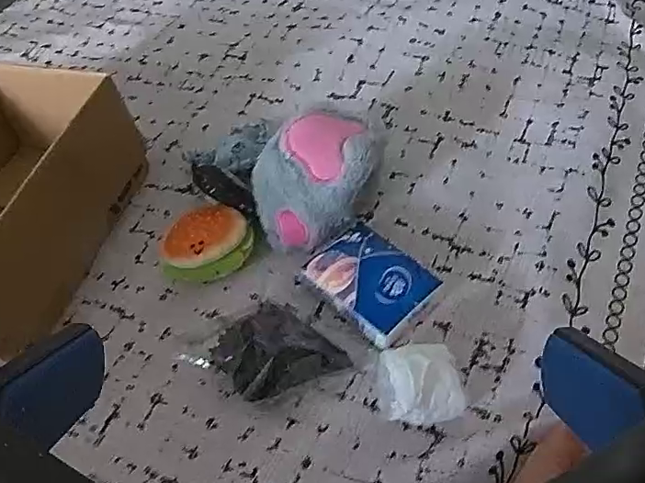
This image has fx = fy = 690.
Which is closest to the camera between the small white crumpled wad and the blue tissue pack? The small white crumpled wad
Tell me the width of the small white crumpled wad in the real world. Roughly 44mm
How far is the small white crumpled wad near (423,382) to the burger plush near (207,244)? Roughly 160mm
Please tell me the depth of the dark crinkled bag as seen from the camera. Roughly 356mm
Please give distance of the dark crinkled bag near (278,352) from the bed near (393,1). Roughly 400mm
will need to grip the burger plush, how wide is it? Roughly 64mm
